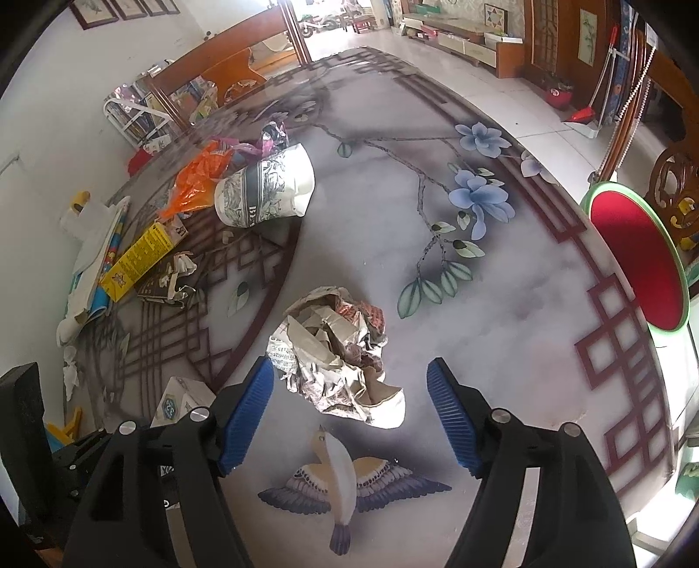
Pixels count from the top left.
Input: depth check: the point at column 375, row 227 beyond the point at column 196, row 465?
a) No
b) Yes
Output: b)
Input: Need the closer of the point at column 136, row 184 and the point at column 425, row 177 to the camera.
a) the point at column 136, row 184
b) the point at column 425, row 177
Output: b)
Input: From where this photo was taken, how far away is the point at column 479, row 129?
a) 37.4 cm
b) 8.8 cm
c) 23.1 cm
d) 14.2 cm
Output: c)
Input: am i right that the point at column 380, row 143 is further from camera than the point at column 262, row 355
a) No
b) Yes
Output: b)
